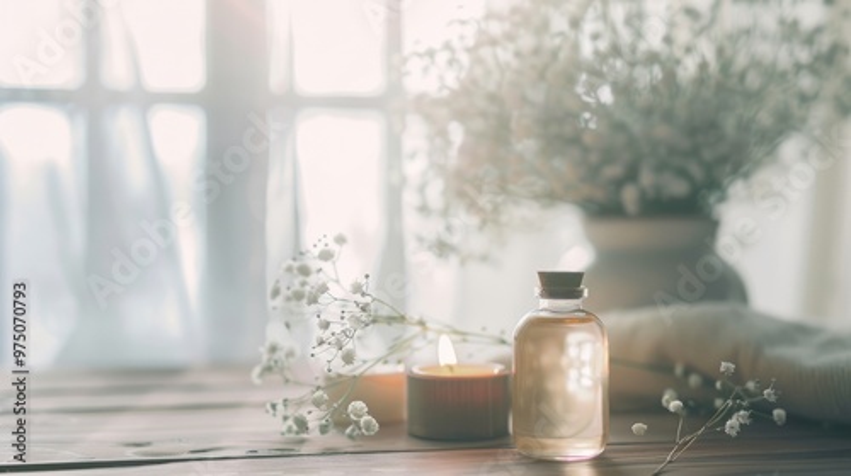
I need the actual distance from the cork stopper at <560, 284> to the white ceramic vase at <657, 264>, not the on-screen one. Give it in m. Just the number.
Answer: 0.208
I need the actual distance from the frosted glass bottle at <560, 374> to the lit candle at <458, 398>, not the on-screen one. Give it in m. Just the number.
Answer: 0.050
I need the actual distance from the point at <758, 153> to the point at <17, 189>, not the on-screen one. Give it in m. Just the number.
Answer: 0.545
